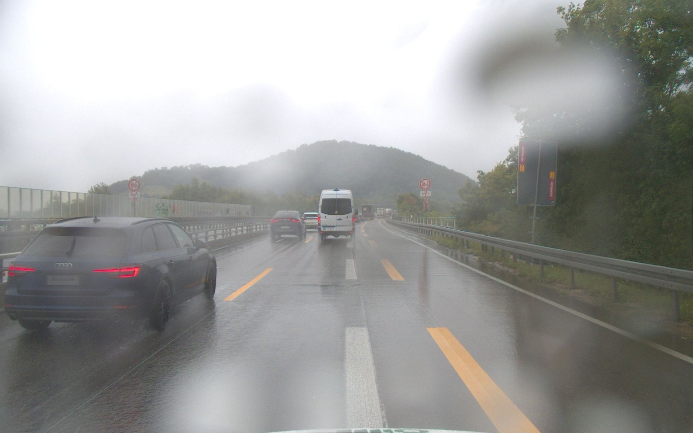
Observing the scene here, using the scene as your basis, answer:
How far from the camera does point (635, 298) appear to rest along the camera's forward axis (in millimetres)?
10587

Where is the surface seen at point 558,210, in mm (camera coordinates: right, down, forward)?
(8100, -78, 22890)

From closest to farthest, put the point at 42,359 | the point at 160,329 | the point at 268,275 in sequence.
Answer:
the point at 42,359 → the point at 160,329 → the point at 268,275

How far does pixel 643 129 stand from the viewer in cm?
1901

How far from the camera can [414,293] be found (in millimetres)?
38103

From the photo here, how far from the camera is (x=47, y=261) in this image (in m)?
6.10

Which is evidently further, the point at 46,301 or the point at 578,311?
the point at 578,311

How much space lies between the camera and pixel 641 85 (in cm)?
1793

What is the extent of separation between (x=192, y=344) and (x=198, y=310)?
2.26 metres

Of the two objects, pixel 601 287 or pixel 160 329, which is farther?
pixel 601 287

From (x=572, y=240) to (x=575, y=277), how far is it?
30.4 ft

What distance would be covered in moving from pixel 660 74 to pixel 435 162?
20875 mm

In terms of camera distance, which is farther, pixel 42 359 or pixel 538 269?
pixel 538 269

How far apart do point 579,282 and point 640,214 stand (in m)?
6.55

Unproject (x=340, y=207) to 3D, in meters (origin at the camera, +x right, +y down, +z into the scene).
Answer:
(-0.59, -0.27, 29.72)

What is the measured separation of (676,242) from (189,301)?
1249 cm

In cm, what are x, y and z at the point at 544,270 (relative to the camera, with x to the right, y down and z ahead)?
(486, 139, 1475)

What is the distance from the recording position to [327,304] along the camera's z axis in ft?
97.1

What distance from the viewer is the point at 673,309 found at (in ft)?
30.2

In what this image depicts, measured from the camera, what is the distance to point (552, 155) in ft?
62.5

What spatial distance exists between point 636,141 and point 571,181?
16.4 ft

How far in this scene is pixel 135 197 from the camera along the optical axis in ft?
119

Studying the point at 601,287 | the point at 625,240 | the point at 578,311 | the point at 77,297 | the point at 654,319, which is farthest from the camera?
the point at 625,240
